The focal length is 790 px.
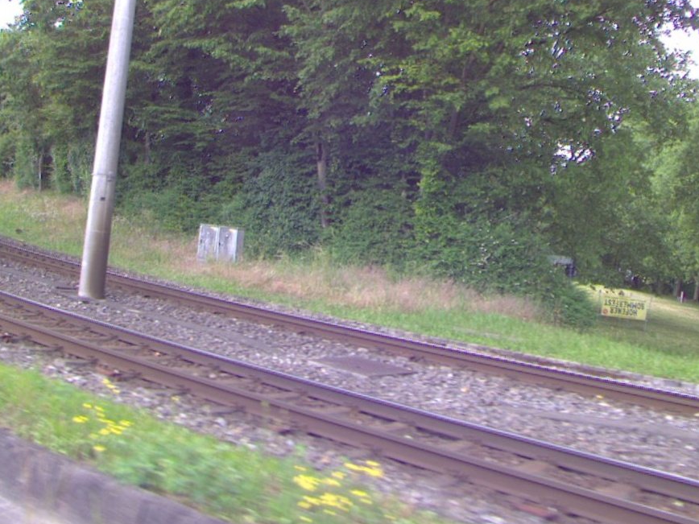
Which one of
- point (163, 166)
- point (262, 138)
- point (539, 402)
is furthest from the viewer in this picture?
point (163, 166)

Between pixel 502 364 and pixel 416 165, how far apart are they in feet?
30.8

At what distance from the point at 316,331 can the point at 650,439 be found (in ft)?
18.8

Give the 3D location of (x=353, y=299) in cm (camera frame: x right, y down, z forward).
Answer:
(6, 76, 1663)

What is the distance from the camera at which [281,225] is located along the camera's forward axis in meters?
23.8

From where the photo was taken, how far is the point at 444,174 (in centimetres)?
1994

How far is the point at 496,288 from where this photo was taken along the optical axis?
1923 cm

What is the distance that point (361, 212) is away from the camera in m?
22.0

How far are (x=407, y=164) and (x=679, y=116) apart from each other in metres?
36.4

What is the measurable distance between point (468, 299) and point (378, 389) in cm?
879

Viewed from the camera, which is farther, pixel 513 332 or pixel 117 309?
pixel 513 332

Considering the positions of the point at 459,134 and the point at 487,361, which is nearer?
the point at 487,361

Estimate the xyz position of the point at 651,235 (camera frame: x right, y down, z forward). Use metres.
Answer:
(15.45, -1.34, 40.87)

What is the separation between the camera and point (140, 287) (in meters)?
17.5

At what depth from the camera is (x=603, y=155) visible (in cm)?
2193

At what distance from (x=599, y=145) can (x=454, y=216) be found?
5548 mm

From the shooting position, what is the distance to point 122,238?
2512cm

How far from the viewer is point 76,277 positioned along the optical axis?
16.7m

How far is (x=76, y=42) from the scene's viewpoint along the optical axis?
2763cm

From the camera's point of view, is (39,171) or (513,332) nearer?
(513,332)

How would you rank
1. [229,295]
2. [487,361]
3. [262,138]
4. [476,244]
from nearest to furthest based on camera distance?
1. [487,361]
2. [229,295]
3. [476,244]
4. [262,138]

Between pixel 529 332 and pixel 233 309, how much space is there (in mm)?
5604

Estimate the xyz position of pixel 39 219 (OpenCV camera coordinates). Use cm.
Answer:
(-1251, -166, 3182)
